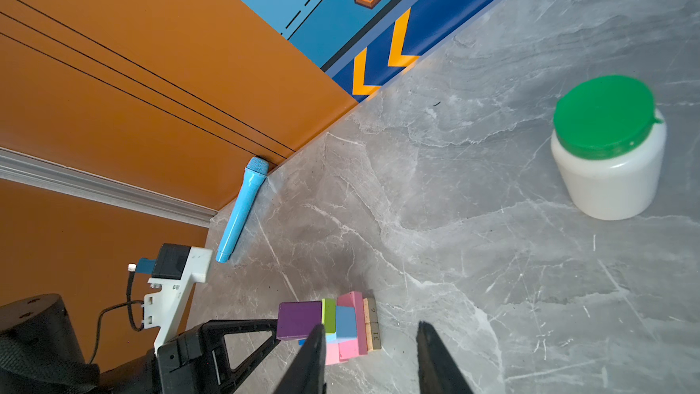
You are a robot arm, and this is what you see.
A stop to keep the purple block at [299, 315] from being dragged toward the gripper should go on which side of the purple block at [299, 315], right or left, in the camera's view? right
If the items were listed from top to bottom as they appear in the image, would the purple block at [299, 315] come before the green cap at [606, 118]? no
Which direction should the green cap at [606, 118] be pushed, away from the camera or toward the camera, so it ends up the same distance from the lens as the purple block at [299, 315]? away from the camera
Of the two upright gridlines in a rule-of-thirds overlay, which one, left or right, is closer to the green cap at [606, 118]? right
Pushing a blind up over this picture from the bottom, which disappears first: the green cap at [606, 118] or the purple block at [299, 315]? the purple block
